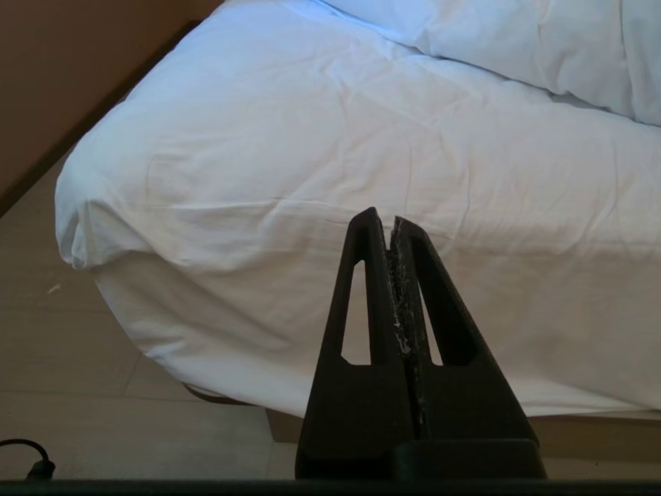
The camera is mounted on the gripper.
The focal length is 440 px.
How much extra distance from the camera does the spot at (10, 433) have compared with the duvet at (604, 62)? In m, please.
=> 0.392 metres
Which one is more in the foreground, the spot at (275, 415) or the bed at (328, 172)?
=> The bed at (328, 172)
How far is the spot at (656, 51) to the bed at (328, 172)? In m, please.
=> 0.332 metres
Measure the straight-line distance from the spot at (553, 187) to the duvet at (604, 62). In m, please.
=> 0.166 metres
